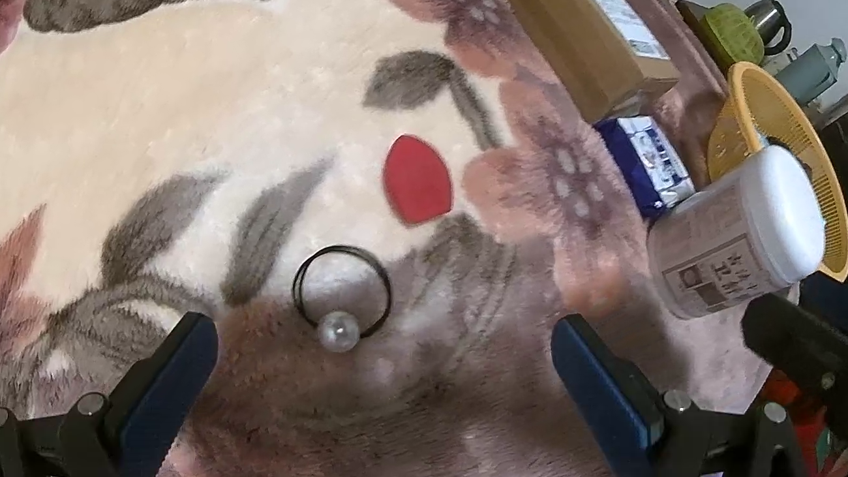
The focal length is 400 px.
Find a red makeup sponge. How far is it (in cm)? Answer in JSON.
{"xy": [418, 188], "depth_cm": 23.4}
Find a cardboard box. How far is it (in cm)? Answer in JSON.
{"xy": [586, 43], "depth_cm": 30.8}
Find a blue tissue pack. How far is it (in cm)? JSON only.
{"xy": [648, 159], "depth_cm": 30.3}
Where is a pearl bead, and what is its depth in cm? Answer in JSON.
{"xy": [338, 333], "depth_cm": 20.8}
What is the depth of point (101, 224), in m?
0.195
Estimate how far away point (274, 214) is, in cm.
22.6
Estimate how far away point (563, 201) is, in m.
0.273
